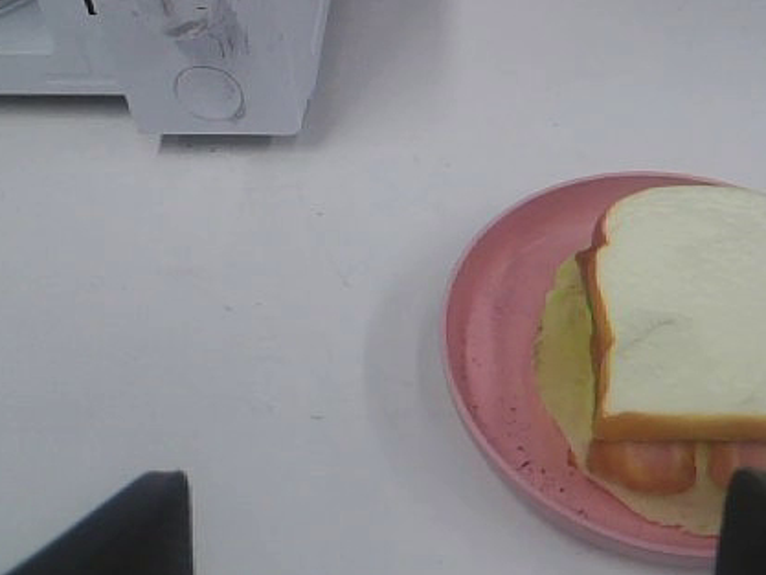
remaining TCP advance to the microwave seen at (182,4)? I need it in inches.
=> 14.1 in
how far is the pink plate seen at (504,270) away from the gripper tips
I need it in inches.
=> 13.6 in
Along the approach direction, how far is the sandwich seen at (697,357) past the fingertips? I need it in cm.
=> 24.0 cm
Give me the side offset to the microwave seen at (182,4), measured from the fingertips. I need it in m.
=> Left by 0.122 m
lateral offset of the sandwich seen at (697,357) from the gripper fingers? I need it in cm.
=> Right by 10.3 cm
